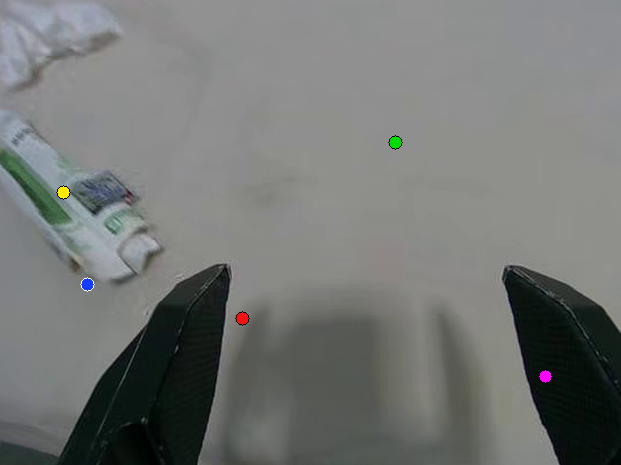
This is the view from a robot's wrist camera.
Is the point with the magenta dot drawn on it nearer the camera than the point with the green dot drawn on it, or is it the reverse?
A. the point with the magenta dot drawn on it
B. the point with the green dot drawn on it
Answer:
A
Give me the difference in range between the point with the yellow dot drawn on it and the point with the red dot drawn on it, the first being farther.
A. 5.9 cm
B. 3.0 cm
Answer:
B
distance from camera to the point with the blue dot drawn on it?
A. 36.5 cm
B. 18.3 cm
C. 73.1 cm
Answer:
B
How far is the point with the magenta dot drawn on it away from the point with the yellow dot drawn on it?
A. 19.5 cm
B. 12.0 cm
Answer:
A
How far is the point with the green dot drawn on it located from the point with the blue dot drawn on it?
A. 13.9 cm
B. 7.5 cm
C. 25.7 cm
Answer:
A
